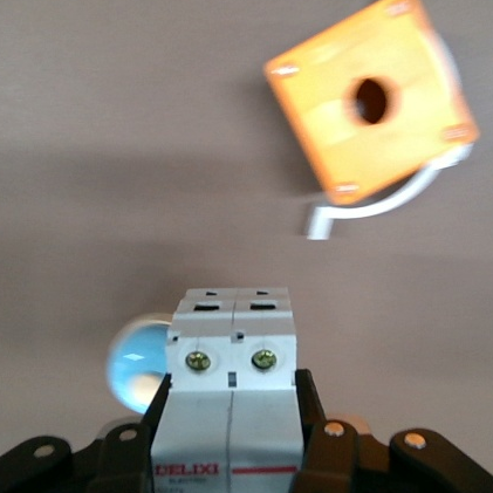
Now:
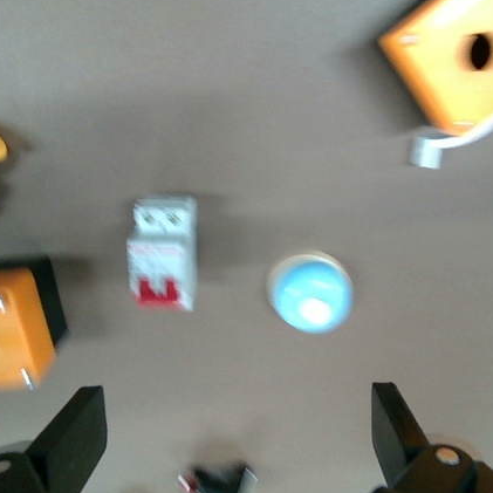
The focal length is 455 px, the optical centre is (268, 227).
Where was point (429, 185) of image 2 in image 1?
[324, 261]
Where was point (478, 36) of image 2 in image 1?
[370, 83]
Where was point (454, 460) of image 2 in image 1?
on the gripper
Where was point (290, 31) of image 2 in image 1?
[179, 52]
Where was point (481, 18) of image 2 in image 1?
[373, 60]
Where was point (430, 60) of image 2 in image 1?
[307, 99]
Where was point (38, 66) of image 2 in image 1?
out of view
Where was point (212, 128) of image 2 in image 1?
[76, 146]
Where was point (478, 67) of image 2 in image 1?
[371, 120]
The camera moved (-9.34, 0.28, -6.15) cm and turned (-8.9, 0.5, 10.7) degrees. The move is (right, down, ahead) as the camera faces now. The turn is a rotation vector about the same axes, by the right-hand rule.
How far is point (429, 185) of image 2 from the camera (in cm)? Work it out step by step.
Same point in image 1: (324, 261)
Lens distortion: small
Without the rotation = (324, 261) rotated by (8.9, -0.5, -10.7) degrees = (319, 180)
Shift in x = 319 - 429 = -110 px
Pixels from centre = 319 - 268 = 51 px
Depth = (focal length * move right - pixels from centre * move ahead) / shift = (455 * (-9.34) - 51 * (-6.15)) / (-110) = (-4249.7 - (-313.65)) / (-110) = -3936.05 / (-110) = 35.8 cm
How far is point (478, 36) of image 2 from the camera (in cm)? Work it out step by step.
Same point in image 1: (370, 83)
Lens distortion: small
Without the rotation = (370, 83) rotated by (8.9, -0.5, -10.7) degrees = (335, -16)
Shift in x = 335 - 478 = -143 px
Pixels from centre = 335 - 268 = 67 px
Depth = (focal length * move right - pixels from centre * move ahead) / shift = (455 * (-9.34) - 67 * (-6.15)) / (-143) = (-4249.7 - (-412.05)) / (-143) = -3837.65 / (-143) = 26.8 cm
